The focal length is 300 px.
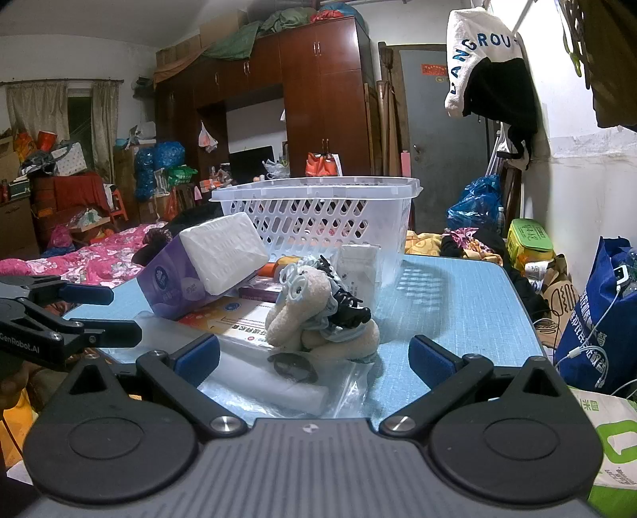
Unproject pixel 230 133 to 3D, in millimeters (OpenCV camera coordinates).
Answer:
(-1072, -1676, 3356)

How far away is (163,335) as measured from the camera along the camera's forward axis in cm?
26.1

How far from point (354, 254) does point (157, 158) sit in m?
3.395

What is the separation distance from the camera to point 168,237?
1.411m

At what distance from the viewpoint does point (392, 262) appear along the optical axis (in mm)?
363

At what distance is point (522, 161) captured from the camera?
1.148 m

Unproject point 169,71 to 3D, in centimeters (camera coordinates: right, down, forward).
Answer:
(-184.4, -246.5, 279.2)

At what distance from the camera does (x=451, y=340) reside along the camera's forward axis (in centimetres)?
25.4

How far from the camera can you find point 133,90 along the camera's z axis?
9.853ft

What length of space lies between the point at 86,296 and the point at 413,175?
2.796m

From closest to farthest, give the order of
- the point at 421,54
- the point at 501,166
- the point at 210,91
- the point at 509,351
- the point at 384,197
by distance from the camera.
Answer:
the point at 509,351, the point at 384,197, the point at 501,166, the point at 421,54, the point at 210,91

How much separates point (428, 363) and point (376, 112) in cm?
286.9

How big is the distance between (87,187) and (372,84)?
123.85 inches

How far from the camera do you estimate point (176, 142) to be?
294.5cm

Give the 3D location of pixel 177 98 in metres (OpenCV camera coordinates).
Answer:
(-1.696, -2.066, 2.915)

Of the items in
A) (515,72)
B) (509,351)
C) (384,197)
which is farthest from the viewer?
(515,72)

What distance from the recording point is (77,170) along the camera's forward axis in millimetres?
2254

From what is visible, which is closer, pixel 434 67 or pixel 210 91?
pixel 434 67

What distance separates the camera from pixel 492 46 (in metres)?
0.933

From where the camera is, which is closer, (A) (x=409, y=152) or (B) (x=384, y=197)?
(B) (x=384, y=197)

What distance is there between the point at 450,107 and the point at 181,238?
52.20 inches

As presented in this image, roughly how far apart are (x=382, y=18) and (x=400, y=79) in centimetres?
84.5
